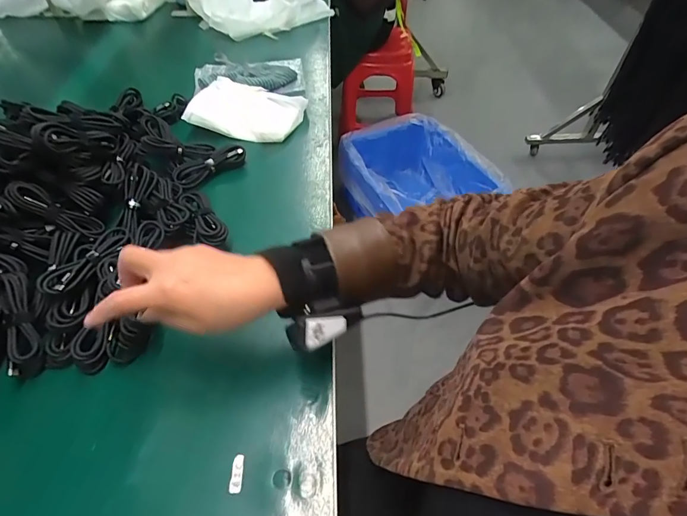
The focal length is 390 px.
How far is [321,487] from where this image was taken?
0.333 m

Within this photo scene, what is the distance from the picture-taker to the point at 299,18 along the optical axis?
887 millimetres

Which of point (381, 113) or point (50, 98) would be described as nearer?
point (50, 98)

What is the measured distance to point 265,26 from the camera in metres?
0.890

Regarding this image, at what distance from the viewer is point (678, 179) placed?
0.190 m

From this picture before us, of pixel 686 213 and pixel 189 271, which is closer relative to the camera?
pixel 686 213

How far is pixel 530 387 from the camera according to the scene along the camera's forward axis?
214mm

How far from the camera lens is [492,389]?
233mm

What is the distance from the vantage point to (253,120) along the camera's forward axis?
2.089 feet

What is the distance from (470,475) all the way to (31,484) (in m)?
0.371

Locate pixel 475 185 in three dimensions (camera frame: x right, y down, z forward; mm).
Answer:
(472, -258, 1403)

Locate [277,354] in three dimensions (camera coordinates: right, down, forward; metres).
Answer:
(-0.076, 0.111, 0.451)

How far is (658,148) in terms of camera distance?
0.654 feet

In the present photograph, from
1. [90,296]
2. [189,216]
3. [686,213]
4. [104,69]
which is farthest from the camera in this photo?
[104,69]

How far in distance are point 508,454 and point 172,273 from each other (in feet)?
0.861

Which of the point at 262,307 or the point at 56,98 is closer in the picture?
the point at 262,307

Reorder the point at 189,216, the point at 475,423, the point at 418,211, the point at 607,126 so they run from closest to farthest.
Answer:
the point at 475,423, the point at 418,211, the point at 189,216, the point at 607,126

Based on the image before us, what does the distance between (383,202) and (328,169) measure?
0.735 m

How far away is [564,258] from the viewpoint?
0.757ft

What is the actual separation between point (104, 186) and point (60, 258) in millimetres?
116

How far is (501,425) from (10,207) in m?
0.537

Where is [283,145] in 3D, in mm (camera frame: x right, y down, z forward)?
(-97, -181, 636)

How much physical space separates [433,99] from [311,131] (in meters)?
1.820
